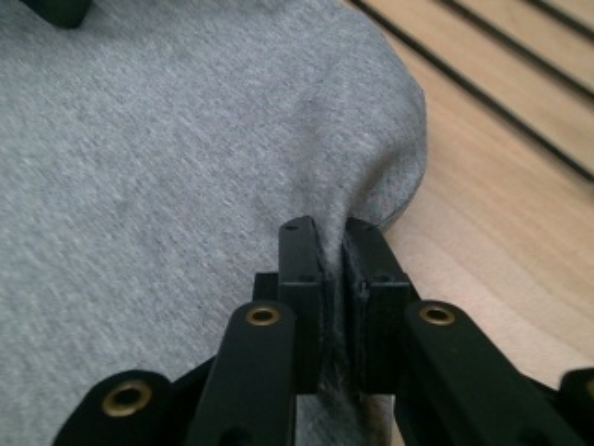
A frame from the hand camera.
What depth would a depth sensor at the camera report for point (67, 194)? About 13.9 centimetres.
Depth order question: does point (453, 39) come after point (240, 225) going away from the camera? Yep.
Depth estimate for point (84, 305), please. About 11.1 centimetres.
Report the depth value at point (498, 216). About 13.8 centimetres.
